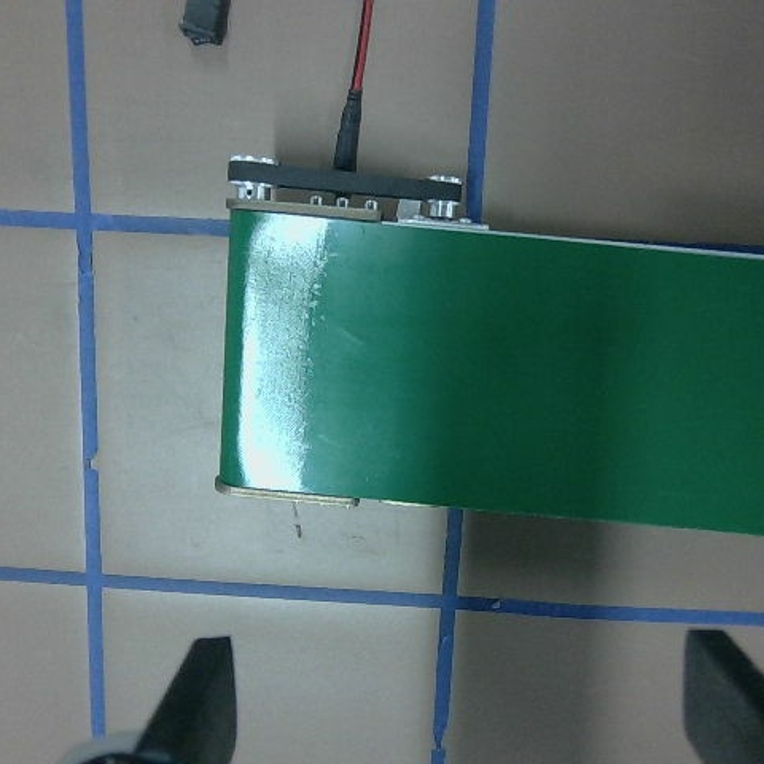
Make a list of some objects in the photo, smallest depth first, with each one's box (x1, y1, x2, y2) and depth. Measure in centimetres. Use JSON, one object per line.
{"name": "black metallic object", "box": [228, 159, 462, 202], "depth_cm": 38.3}
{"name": "small black plastic part", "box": [333, 89, 361, 172], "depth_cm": 43.5}

